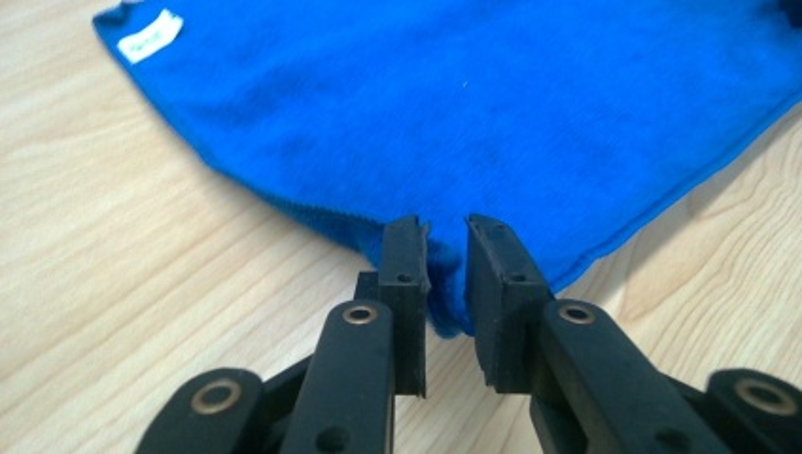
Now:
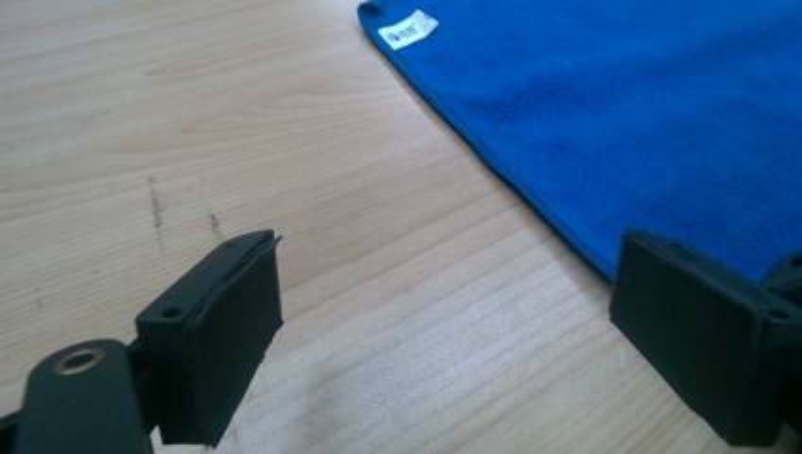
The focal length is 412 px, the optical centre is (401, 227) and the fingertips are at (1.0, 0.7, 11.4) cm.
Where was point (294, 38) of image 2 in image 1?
[32, 74]
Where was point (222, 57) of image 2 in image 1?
out of view
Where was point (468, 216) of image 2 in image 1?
[212, 246]
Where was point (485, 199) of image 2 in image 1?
[232, 222]
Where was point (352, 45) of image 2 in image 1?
[101, 69]
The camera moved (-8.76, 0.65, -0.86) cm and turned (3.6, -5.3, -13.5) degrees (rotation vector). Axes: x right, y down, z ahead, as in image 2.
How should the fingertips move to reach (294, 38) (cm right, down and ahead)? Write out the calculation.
Match in image 1: (32, 74)
Lens distortion: small
Corrected for the turn = (32, 74) rotated by (-3.6, 5.3, 13.5) degrees = (141, 42)
Disparity in x = 141 − 294 = -153 px
Pixels from centre = 141 − 401 = -260 px
Depth = (focal length × move right − pixels from centre × move ahead) ÷ disparity = (412 × (-8.76) − (-260) × (-0.86)) ÷ (-153) = (-3609.12 − 223.6) ÷ (-153) = -3832.72 ÷ (-153) = 25.1 cm
Right of the camera = (x − centre x) × depth ÷ focal length = (294 − 401) × 25.1 ÷ 412 = -6.5 cm
Down from the camera = (y − centre y) × depth ÷ focal length = (38 − 227) × 25.1 ÷ 412 = -11.5 cm
From the fingertips = (right, down, depth) − fingertips = (-6.5, -11.5, 25.1) − (1.0, 0.7, 11.4) = (-7.5, -12.2, 13.7) cm
If I closed now, would that point be between the fingertips? no
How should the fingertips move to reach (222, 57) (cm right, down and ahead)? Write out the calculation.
Match in image 1: out of view, so can't triangulate
Depth ≈ 23.3 cm
Right of the camera = (x − centre x) × depth ÷ focal length = (222 − 401) × 23.3 ÷ 412 = -10.1 cm
Down from the camera = (y − centre y) × depth ÷ focal length = (57 − 227) × 23.3 ÷ 412 = -9.6 cm
From the fingertips = (right, down, depth) − fingertips = (-10.1, -9.6, 23.3) − (1.0, 0.7, 11.4) = (-11.1, -10.3, 11.9) cm
If I closed now, would that point be between the fingertips? no
